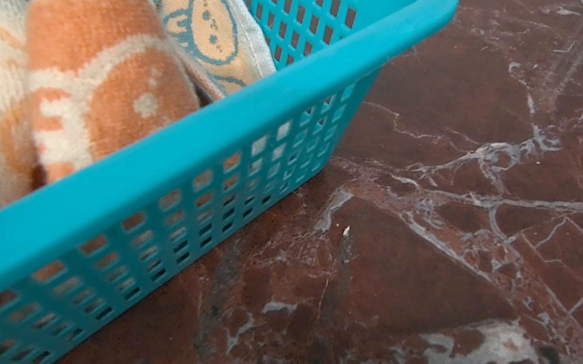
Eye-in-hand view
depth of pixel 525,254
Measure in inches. About 7.4 inches
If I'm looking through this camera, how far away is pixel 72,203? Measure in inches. About 3.0 inches
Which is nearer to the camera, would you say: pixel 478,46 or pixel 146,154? Pixel 146,154
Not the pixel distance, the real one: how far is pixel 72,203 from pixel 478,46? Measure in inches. About 12.1 inches
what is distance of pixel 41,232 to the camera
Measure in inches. About 2.9 inches
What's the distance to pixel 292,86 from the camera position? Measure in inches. About 3.8 inches
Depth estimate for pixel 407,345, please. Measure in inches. About 6.5 inches
